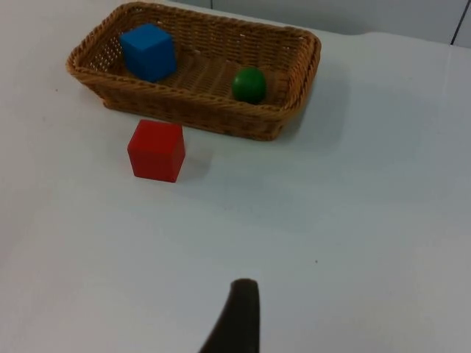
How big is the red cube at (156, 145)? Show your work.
Real size ≈ 6.6 cm
Edges: (151, 179), (160, 122)
Apparent size = √((160 - 151)² + (179 - 122)²) = 58 px
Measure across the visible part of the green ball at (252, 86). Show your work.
Real size ≈ 4.2 cm
Edges: (232, 86), (266, 86)
Apparent size = 266 - 232 = 34 px
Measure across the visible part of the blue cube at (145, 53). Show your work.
Real size ≈ 6.7 cm
Edges: (124, 59), (173, 47)
Apparent size = √((173 - 124)² + (59 - 47)²) = 50 px
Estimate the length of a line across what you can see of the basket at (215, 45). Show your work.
Real size ≈ 29.9 cm
Edges: (75, 48), (309, 89)
Apparent size = √((309 - 75)² + (89 - 48)²) = 238 px
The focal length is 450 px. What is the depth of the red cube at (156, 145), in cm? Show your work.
Depth = focal length · real size / apparent size = 450 · 6.6 / 58 = 51.2 cm
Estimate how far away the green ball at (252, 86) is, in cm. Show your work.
Depth = focal length · real size / apparent size = 450 · 4.2 / 34 = 55.6 cm
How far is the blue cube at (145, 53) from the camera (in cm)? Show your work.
Depth = focal length · real size / apparent size = 450 · 6.7 / 50 = 60.3 cm
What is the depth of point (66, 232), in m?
0.471
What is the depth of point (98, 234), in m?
0.470
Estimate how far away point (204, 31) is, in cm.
64.2
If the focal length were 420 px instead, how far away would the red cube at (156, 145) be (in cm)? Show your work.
Depth = focal length · real size / apparent size = 420 · 6.6 / 58 = 47.8 cm
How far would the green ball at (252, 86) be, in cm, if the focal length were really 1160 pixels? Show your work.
Depth = focal length · real size / apparent size = 1160 · 4.2 / 34 = 143.3 cm
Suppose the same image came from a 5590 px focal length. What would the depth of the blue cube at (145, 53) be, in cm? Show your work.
Depth = focal length · real size / apparent size = 5590 · 6.7 / 50 = 749.1 cm
